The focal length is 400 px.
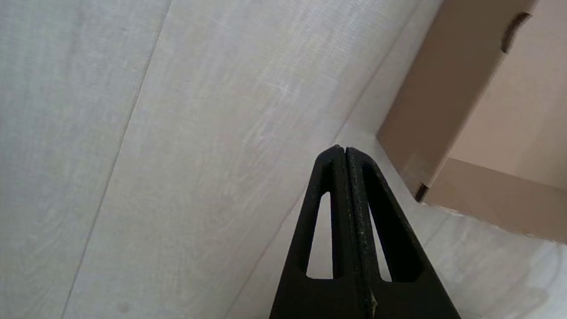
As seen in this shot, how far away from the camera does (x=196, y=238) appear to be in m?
0.437

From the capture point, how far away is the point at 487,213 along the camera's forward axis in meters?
0.322

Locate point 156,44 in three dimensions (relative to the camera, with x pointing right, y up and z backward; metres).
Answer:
(-0.102, 0.093, -0.334)

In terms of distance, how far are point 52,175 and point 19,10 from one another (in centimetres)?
14.4

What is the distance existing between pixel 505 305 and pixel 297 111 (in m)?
0.460

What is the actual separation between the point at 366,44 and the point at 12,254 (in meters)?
0.415

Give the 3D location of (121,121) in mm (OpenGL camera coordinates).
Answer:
(-143, 33, -362)

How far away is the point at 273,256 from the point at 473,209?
23.5 cm

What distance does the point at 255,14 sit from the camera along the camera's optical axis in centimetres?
33.2

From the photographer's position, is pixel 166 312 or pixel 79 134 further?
pixel 166 312

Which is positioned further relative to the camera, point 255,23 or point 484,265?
point 484,265

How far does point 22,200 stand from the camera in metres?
0.390

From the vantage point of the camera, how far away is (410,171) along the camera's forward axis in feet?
1.061

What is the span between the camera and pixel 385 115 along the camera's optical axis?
392mm

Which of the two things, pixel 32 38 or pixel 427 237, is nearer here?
pixel 32 38

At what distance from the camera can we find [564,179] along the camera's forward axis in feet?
1.469

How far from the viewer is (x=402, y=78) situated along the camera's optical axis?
1.232 feet

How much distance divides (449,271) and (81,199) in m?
0.453

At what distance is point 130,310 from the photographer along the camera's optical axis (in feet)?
1.591

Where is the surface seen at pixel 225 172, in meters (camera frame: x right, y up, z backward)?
(-0.057, -0.014, -0.400)

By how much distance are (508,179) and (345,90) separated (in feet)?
0.685
